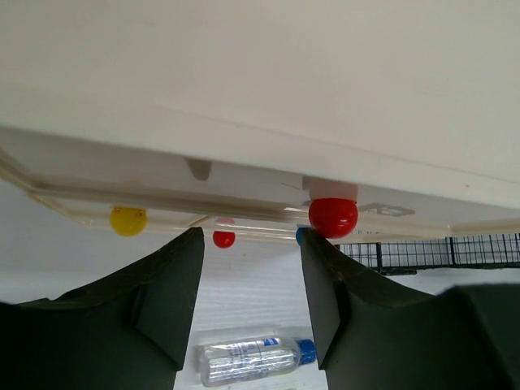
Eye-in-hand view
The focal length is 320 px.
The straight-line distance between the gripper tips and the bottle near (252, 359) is 20.5 centimeters.
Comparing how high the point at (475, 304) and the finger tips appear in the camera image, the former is lower.
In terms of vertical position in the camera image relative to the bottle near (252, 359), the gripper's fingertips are further up.
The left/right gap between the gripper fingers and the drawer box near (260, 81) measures 0.5 centimeters right.
